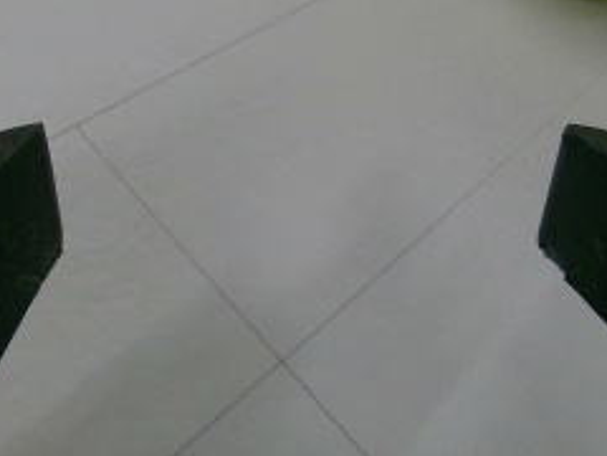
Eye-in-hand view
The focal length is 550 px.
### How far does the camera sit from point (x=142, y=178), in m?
0.154 m

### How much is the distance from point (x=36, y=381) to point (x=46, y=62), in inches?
4.1 in

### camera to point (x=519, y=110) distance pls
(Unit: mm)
187 mm

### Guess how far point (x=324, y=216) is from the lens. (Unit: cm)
15.6 cm

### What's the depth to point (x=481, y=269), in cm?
15.3 cm

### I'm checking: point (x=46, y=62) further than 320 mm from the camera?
no

